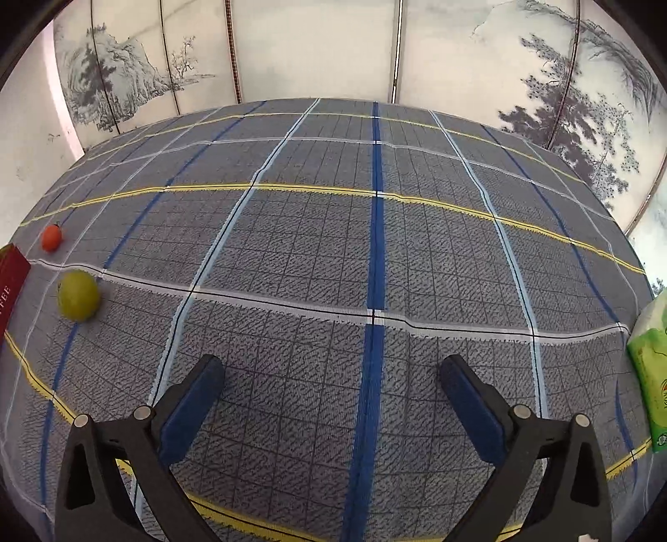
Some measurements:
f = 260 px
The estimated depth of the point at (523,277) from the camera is fourteen centimetres.
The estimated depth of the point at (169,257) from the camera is fifteen centimetres.
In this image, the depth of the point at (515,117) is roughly forty-seven centimetres.
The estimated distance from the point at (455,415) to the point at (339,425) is five centimetres.
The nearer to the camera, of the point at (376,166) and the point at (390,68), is the point at (376,166).
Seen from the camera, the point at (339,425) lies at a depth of ten centimetres.
